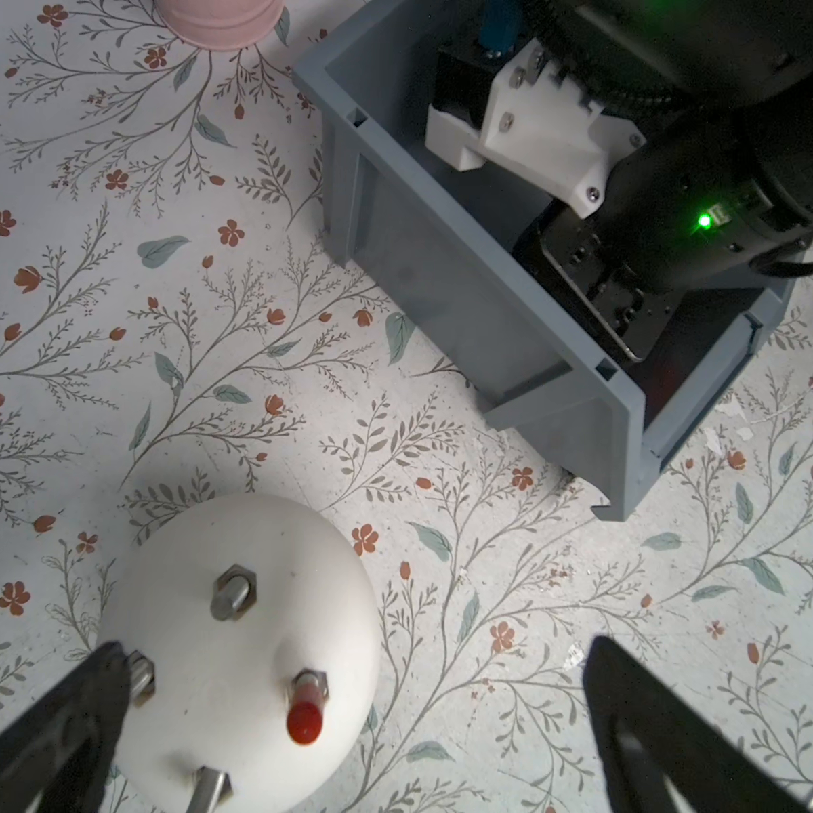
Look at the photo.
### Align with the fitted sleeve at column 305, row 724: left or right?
Left

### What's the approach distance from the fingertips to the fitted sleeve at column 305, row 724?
1.6 cm

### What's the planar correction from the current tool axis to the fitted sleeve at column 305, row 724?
1.3 cm to the left, 4.8 cm down

